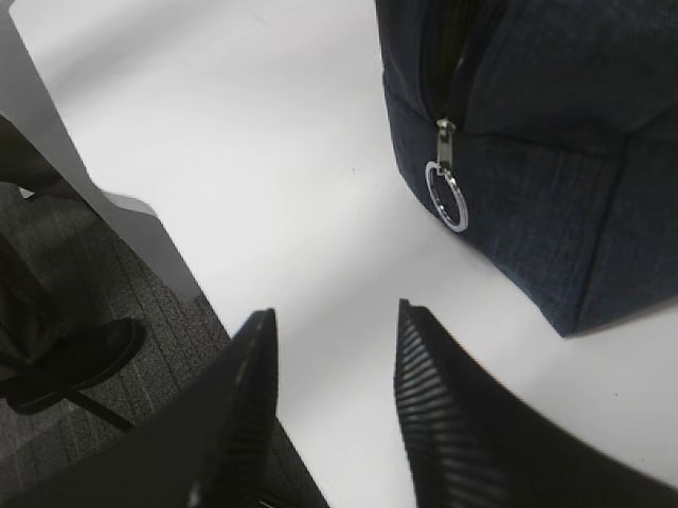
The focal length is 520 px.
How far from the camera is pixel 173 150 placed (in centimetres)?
36.5

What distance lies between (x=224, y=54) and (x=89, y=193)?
0.53 metres

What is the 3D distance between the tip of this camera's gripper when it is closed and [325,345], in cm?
12.5

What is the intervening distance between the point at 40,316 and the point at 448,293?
3.709ft

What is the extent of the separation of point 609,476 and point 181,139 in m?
0.35

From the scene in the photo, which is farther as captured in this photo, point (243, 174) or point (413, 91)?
point (243, 174)

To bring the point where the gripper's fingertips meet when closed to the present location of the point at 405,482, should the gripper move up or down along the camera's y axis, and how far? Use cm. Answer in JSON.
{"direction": "down", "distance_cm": 7.1}

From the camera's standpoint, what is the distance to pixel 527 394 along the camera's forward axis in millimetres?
212

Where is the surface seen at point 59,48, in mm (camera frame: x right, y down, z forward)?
(-275, -182, 512)

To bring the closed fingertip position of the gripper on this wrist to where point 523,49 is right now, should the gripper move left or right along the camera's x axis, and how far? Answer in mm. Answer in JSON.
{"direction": "right", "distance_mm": 45}

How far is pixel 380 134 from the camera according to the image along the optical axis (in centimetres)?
32.1

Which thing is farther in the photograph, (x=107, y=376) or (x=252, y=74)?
(x=107, y=376)

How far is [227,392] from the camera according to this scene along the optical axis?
0.08m

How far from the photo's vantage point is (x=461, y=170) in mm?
198

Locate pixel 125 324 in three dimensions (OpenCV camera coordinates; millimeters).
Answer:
(-485, 202, 1176)

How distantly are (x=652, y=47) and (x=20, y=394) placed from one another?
137.0 centimetres

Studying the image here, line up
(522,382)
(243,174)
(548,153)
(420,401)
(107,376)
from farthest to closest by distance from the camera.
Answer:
(107,376)
(243,174)
(522,382)
(548,153)
(420,401)

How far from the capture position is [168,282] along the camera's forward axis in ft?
3.58

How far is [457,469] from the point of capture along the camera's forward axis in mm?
72

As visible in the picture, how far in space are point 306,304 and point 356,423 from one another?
2.55 inches

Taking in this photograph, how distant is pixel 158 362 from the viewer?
1144mm

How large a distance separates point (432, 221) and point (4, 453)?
123.4 centimetres

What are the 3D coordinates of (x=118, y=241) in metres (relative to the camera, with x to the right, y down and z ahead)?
(-0.602, 0.020, 1.409)

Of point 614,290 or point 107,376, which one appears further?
point 107,376

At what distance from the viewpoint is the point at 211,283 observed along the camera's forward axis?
0.28 meters

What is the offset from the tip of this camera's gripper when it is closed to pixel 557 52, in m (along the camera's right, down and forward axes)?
(0.051, -0.068, 0.000)

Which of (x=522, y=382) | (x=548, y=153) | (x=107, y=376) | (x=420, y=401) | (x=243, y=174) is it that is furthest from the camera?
(x=107, y=376)
